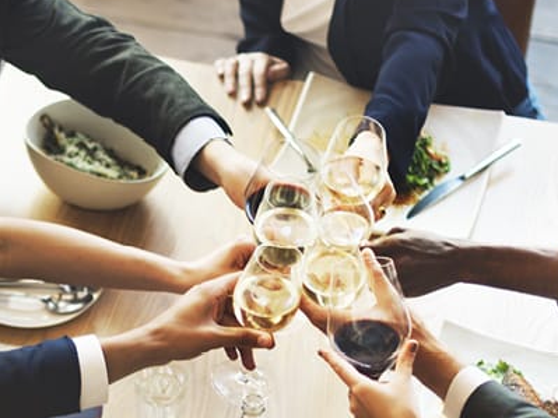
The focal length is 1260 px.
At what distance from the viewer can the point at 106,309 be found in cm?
203

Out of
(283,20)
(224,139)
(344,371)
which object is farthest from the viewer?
(283,20)

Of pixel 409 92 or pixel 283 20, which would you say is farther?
pixel 283 20

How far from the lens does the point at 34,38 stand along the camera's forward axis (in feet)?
7.61

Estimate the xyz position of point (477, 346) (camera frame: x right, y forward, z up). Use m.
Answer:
(0.31, 2.00, -0.22)

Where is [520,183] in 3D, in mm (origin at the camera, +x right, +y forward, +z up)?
(440, 2316, 46)

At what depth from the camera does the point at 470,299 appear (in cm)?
211

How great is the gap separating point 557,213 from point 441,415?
0.54 metres

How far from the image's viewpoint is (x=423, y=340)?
1832 mm

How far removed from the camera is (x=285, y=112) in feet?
8.04

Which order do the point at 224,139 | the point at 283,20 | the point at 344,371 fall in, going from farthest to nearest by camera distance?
the point at 283,20, the point at 224,139, the point at 344,371

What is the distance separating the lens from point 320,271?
1.85 meters

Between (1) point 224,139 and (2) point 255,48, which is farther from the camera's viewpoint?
(2) point 255,48

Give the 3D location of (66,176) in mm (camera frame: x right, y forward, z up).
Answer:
(-359, 2119, 54)

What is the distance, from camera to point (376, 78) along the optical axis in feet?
8.34

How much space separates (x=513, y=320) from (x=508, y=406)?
0.35m

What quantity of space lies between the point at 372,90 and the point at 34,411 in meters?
1.07

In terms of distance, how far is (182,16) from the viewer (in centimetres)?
413

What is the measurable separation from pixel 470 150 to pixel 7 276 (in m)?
0.89

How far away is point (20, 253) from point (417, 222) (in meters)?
0.68

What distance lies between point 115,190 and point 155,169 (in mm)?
143

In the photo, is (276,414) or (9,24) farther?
(9,24)

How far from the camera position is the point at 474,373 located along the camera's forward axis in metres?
1.79
